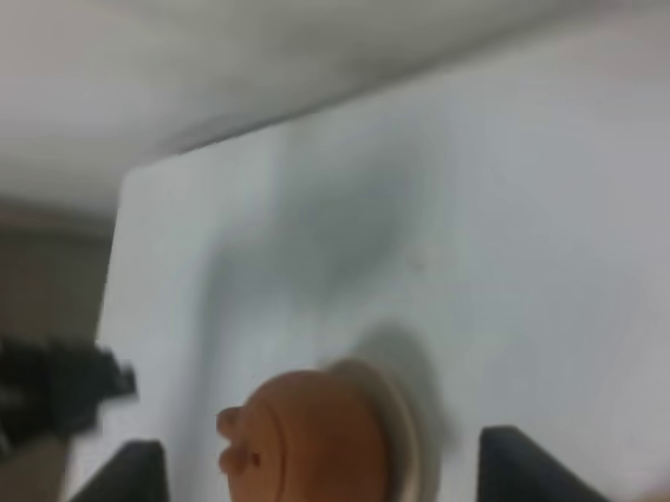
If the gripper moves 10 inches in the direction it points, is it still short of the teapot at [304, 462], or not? no
